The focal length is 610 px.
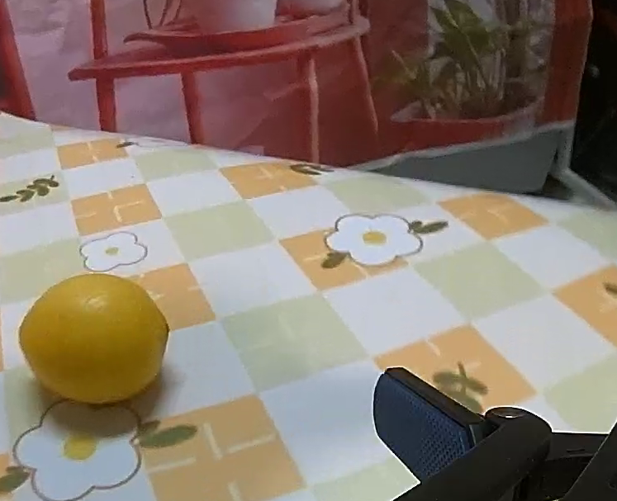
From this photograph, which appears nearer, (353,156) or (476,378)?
(476,378)

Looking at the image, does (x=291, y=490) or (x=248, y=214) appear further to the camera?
(x=248, y=214)

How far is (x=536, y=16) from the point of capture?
3.374 feet

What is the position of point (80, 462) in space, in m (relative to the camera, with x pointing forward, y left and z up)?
(0.230, 0.090, -0.088)

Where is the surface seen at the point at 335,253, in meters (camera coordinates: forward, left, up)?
(0.352, -0.016, -0.002)

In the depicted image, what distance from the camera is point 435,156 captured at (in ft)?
3.635

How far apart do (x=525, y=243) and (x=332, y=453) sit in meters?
0.189

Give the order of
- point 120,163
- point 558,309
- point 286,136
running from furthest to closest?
point 286,136 > point 120,163 > point 558,309

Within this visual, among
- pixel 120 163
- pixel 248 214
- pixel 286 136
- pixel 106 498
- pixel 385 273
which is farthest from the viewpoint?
pixel 286 136

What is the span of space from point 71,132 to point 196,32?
1.214 feet

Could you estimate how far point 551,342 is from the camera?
11.15 inches

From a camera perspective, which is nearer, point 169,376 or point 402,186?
point 169,376

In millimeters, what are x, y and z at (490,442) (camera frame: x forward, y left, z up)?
(88, -28, -29)

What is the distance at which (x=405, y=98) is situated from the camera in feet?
3.352

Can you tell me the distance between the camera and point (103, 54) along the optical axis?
0.793 metres

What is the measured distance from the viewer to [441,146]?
1099 millimetres

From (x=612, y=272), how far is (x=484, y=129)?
84.0 centimetres

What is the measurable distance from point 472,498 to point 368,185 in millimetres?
357

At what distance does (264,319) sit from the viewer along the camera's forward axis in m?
0.306

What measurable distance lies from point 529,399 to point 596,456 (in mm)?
191

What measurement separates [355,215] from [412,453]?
27.6cm

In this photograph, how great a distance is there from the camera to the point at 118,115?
2.795ft

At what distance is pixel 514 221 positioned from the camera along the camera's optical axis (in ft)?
1.232
